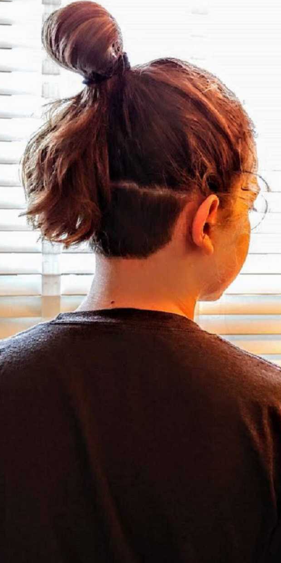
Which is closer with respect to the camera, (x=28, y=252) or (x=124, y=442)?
(x=124, y=442)

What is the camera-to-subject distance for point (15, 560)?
2.09ft

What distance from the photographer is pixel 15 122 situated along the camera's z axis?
107 cm

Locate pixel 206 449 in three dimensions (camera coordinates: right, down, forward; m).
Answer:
(0.06, 0.15, 0.62)

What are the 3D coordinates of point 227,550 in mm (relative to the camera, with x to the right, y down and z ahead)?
(81, 248, 637)

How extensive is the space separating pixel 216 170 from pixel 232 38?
51 cm

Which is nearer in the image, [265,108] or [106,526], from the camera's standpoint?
[106,526]

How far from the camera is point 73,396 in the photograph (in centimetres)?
61

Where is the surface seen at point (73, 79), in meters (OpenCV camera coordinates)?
(-0.10, -0.31, 1.05)

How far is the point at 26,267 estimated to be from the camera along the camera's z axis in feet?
3.62

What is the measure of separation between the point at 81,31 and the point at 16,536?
0.48m

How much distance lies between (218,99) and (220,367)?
26cm

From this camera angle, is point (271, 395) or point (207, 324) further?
point (207, 324)

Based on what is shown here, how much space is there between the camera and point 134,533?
2.06 ft

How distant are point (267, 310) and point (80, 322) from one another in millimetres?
600

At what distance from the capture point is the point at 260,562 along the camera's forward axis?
66cm

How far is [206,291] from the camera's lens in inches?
29.3

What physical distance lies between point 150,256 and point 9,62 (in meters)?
0.52

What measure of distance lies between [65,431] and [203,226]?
233mm

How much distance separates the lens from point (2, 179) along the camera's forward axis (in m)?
1.07

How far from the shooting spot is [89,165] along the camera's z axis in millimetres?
656
